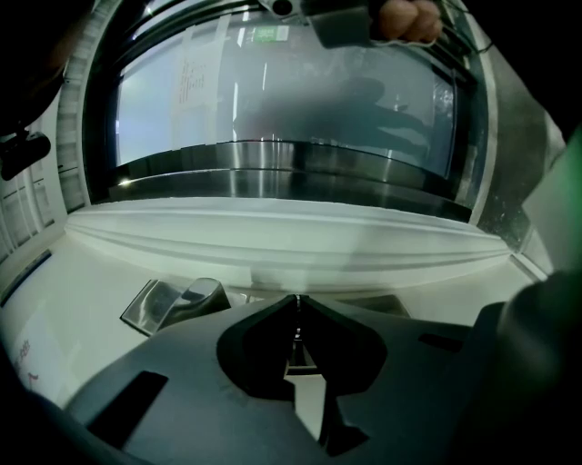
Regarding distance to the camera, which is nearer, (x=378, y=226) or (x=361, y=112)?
(x=378, y=226)

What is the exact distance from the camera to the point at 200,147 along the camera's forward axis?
442mm

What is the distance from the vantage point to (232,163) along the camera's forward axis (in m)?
0.473

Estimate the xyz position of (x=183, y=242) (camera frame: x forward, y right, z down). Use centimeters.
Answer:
(16.3, -15.3, 1.7)

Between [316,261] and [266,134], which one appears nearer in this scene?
[316,261]

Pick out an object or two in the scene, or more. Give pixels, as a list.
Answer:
- handle (175, 308)
- key (296, 334)

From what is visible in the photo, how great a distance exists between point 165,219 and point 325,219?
0.284 m

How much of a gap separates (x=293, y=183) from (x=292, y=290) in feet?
1.393

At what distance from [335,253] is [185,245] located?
20.1 centimetres

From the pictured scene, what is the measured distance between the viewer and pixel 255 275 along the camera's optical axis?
148mm

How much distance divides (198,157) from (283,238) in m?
0.554

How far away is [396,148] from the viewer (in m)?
0.456

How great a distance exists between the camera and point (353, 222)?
0.220 meters

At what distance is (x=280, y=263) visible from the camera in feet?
0.504

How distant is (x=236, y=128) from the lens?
424mm

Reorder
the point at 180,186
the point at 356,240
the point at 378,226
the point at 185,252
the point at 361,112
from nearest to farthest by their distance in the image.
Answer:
the point at 185,252, the point at 356,240, the point at 378,226, the point at 361,112, the point at 180,186

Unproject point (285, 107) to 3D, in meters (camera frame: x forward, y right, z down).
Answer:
(0.401, -0.027, -0.451)

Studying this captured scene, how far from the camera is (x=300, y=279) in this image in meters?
0.151
